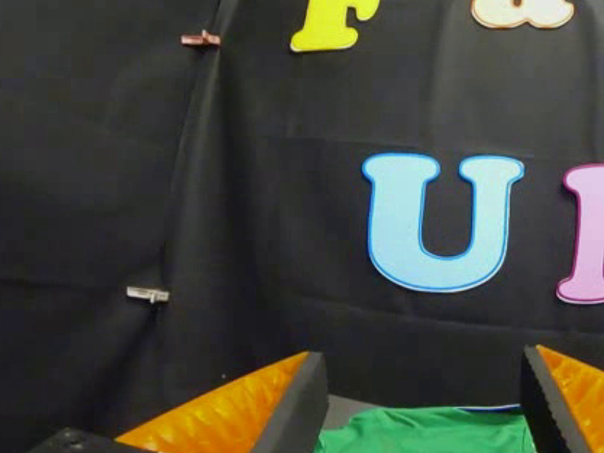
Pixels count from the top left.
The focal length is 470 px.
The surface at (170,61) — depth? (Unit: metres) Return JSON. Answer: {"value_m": 1.006}
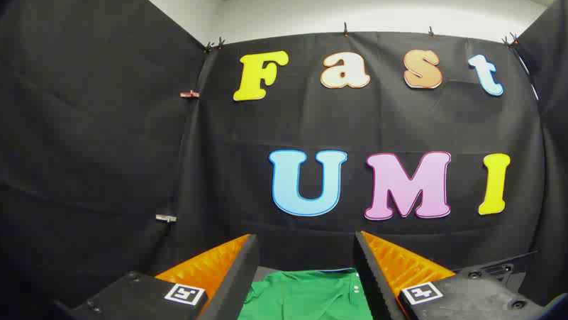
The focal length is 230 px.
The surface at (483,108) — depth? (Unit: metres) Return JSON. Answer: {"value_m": 0.741}
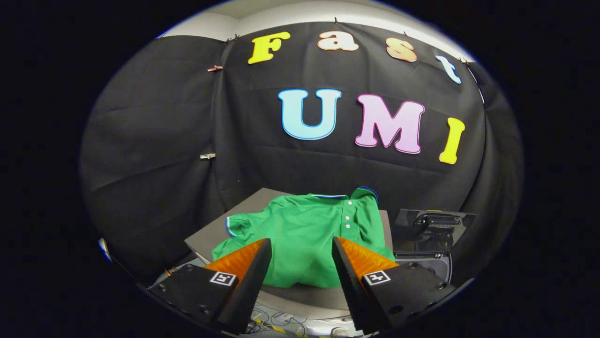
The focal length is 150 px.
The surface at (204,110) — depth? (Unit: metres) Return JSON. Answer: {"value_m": 0.682}
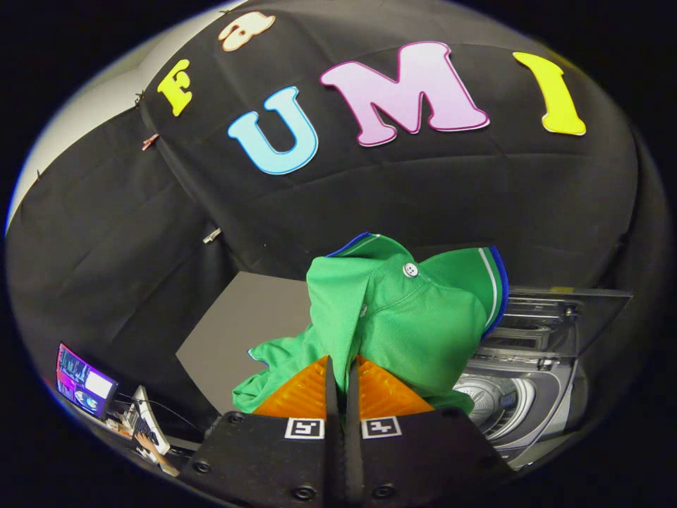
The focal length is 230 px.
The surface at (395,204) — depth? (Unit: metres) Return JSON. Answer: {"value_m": 0.674}
